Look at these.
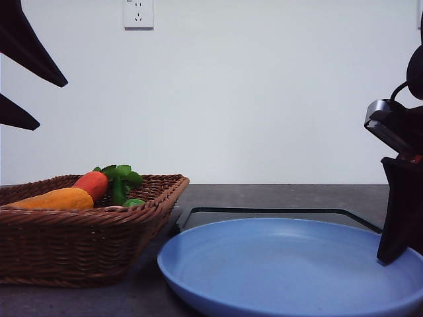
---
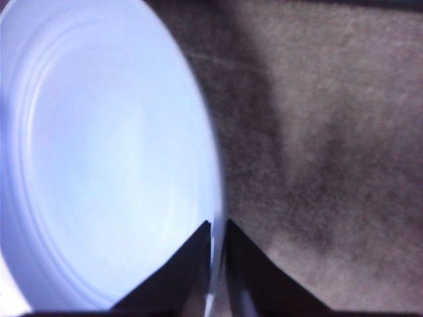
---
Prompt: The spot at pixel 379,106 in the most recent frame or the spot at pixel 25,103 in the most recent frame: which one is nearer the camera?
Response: The spot at pixel 379,106 in the most recent frame

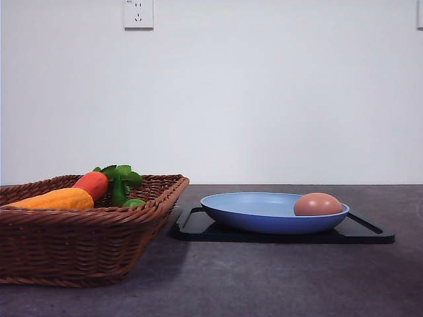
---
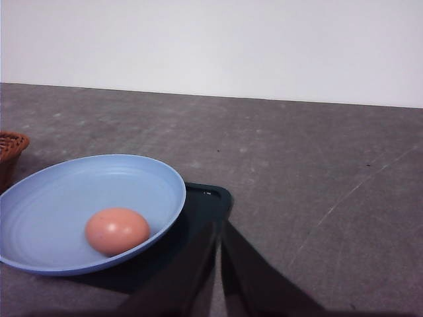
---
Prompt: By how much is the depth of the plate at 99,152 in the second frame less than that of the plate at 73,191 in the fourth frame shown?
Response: 20.7 centimetres

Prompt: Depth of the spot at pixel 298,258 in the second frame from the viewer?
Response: About 12.1 centimetres

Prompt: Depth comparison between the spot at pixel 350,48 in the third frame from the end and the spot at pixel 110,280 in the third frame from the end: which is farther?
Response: The spot at pixel 110,280 in the third frame from the end

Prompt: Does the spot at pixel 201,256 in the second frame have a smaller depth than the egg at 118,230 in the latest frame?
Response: Yep

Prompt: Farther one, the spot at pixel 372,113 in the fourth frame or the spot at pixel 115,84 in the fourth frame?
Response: The spot at pixel 115,84 in the fourth frame

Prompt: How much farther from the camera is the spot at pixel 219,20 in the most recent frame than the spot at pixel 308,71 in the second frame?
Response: 55.2 centimetres

